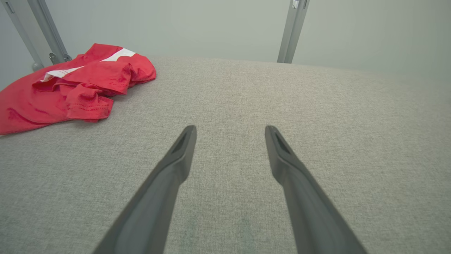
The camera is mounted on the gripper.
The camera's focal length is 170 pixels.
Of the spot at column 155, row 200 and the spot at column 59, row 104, the spot at column 59, row 104 is lower.
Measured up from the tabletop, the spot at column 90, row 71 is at 33 mm.
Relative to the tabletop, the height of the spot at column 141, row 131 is 0 mm.
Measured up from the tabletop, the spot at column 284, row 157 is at 104 mm.
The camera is 171 mm above the tabletop.
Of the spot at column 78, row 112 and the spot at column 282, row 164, the spot at column 78, row 112 is lower.
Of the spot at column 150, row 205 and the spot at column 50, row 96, the spot at column 150, row 205 is higher.
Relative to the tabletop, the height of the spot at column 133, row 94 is 0 mm.
